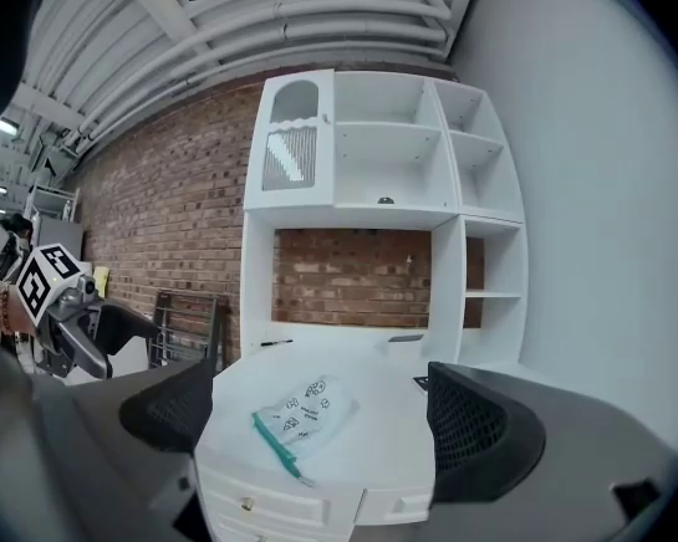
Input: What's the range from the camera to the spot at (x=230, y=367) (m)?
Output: 0.486 metres
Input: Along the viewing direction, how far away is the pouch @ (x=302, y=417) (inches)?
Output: 11.4 inches
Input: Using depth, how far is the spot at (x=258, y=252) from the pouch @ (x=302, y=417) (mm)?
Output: 559 millimetres
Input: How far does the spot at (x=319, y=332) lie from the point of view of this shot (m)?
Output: 0.781 metres
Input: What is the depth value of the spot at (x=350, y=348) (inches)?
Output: 29.3 inches
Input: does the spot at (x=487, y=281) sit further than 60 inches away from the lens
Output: no
